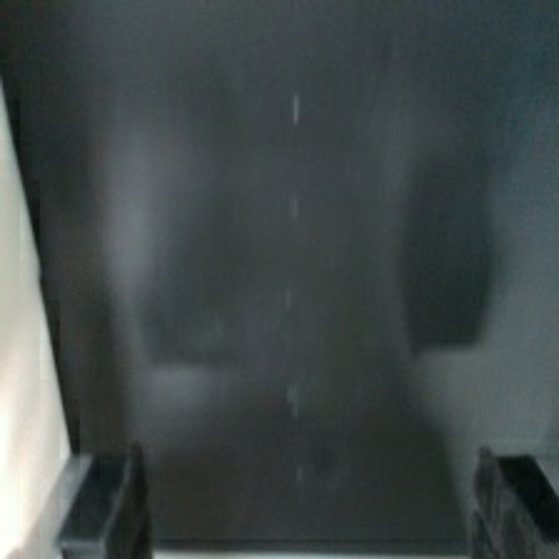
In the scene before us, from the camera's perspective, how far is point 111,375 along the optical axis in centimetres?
10.4

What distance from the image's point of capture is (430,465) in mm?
114

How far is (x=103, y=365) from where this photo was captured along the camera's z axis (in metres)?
0.103

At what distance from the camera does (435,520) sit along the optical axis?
12.1 centimetres

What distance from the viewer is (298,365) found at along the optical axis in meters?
0.103

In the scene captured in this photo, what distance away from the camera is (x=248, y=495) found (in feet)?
0.385

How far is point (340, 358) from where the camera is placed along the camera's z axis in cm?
10.3

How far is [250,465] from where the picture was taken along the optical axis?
0.114 m
